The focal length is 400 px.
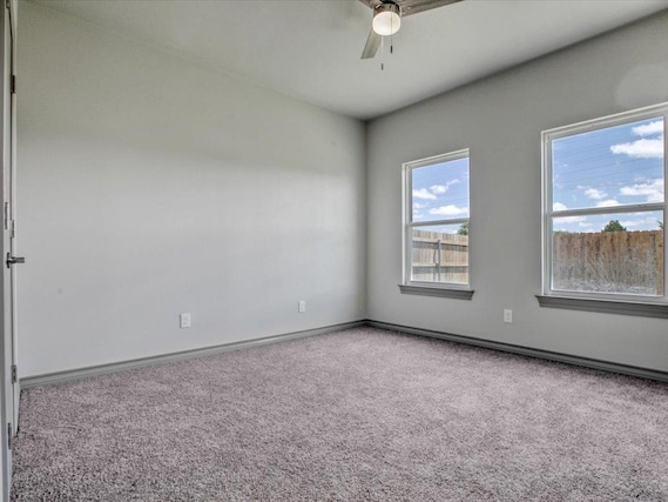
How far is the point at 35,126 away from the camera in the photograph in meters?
2.78

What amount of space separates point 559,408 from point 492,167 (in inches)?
87.5

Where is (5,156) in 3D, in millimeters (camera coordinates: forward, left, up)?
(1683, 1352, 387)

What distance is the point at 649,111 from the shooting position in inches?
109

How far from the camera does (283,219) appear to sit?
4.15 m

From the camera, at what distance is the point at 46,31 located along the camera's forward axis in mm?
2820

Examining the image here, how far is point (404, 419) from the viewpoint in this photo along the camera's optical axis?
215 cm

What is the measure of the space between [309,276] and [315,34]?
2.35 meters

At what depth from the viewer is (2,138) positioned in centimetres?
153

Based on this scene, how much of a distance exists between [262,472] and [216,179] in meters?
2.66

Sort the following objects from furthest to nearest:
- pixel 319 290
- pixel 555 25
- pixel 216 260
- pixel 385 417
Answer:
pixel 319 290 → pixel 216 260 → pixel 555 25 → pixel 385 417

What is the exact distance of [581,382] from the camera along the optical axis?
8.91ft

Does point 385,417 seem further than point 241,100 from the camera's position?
No

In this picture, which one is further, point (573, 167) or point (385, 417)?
point (573, 167)

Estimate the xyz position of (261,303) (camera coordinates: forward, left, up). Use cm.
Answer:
(396, 72, -53)

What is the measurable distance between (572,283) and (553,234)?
44 centimetres

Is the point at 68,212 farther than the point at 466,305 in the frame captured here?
No

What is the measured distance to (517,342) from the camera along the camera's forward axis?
3.50m

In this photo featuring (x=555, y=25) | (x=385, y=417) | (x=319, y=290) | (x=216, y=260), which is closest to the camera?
(x=385, y=417)

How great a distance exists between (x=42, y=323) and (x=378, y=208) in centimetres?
341

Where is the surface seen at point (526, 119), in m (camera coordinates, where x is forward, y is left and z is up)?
(3.43, -1.70, 1.16)

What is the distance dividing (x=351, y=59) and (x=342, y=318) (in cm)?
275

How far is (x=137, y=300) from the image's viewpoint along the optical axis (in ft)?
10.5
